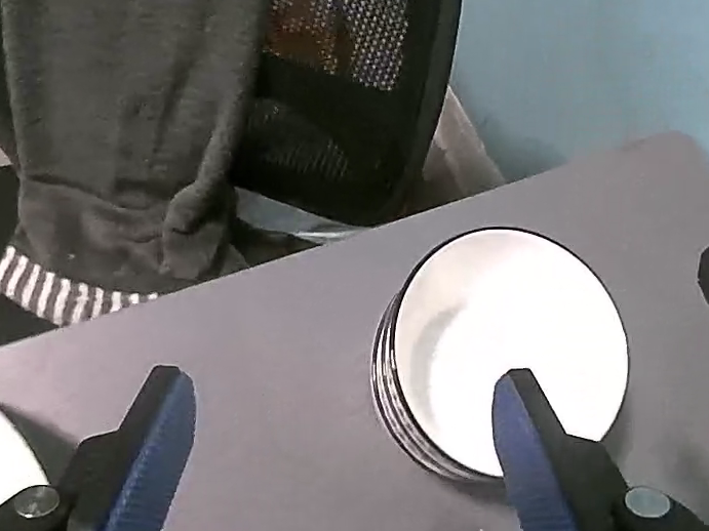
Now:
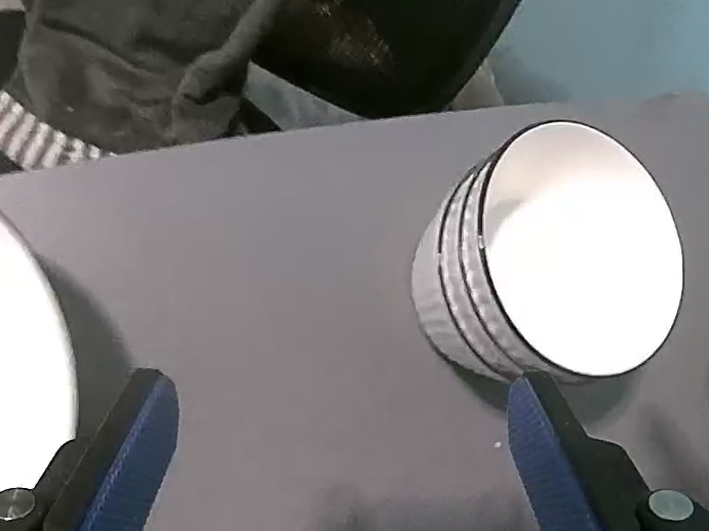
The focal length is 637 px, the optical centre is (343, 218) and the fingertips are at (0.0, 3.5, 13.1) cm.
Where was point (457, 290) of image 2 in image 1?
[392, 414]
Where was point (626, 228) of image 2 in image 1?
[568, 315]
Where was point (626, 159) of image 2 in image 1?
[555, 252]
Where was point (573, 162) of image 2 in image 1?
[500, 264]
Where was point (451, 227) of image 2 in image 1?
[381, 349]
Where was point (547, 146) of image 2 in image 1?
[467, 252]
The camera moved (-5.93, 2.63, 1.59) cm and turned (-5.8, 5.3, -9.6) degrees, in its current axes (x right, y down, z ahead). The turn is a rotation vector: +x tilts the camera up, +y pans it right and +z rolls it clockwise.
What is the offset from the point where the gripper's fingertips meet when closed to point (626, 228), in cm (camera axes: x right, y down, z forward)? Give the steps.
Match in image 1: (568, 315)
Lens distortion: large, but it has little effect on this depth
Without the rotation = (568, 315) rotated by (5.8, -5.3, 9.6) degrees = (488, 278)
Shift in x = 488 - 626 = -138 px
Pixels from centre = 488 - 343 = 145 px
Depth = (focal length * move right - pixels from centre * move ahead) / shift = (637 * (-5.93) - 145 * 1.59) / (-138) = (-3777.41 - 230.55) / (-138) = -4007.96 / (-138) = 29.0 cm
Right of the camera: about 13.9 cm
Down from the camera: about 0.5 cm
Offset = (right, down, depth) - fingertips = (13.9, 0.5, 29.0) - (0.0, 3.5, 13.1) = (13.9, -3.0, 15.9) cm
Between the fingers? no
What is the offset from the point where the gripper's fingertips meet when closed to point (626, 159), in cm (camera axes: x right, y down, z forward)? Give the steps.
Match in image 1: (555, 252)
Lens distortion: too large to triangulate
Depth by eye: about 26.5 cm
Right of the camera: about 12.7 cm
Down from the camera: about -2.7 cm
Offset = (right, down, depth) - fingertips = (12.7, -2.7, 26.5) - (0.0, 3.5, 13.1) = (12.7, -6.2, 13.4) cm
Between the fingers? no
